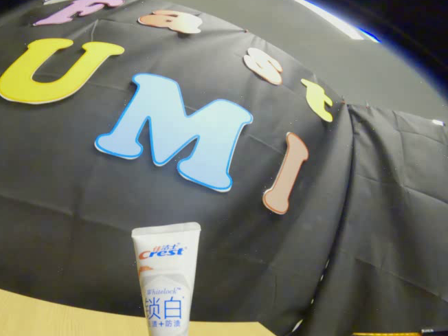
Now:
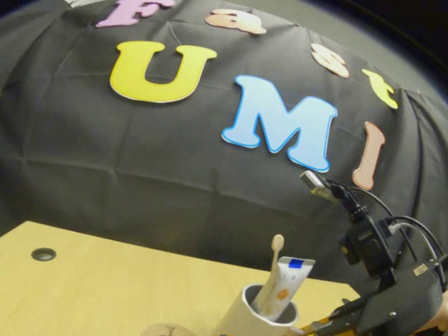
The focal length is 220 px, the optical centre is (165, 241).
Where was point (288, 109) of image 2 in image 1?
[189, 113]
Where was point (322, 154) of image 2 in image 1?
[224, 169]
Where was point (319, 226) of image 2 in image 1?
[217, 258]
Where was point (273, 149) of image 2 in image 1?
[159, 161]
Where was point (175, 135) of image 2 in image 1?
[37, 141]
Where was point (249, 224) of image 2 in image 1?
[115, 259]
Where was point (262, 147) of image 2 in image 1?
[144, 158]
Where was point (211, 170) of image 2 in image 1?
[72, 187]
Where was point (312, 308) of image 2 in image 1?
out of view
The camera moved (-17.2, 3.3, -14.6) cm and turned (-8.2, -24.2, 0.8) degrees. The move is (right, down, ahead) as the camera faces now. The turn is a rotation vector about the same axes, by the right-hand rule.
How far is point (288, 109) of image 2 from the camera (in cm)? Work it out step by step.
Same point in image 1: (189, 113)
Lens distortion: too large to triangulate
Estimated depth ≈ 58.2 cm
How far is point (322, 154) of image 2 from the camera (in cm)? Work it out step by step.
Same point in image 1: (224, 169)
Lens distortion: too large to triangulate
Estimated depth ≈ 61.7 cm
